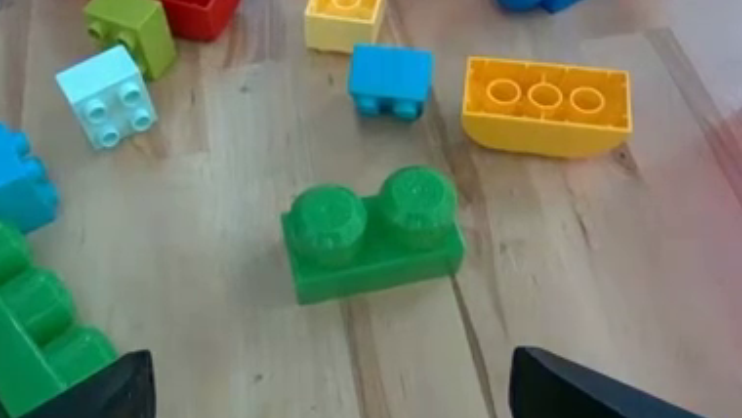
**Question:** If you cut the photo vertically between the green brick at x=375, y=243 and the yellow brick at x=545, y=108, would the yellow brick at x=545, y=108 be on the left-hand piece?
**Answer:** No.

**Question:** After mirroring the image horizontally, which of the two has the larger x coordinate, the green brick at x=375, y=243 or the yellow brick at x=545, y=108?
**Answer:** The green brick.

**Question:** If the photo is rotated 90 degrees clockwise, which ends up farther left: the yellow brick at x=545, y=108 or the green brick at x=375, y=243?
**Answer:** The green brick.

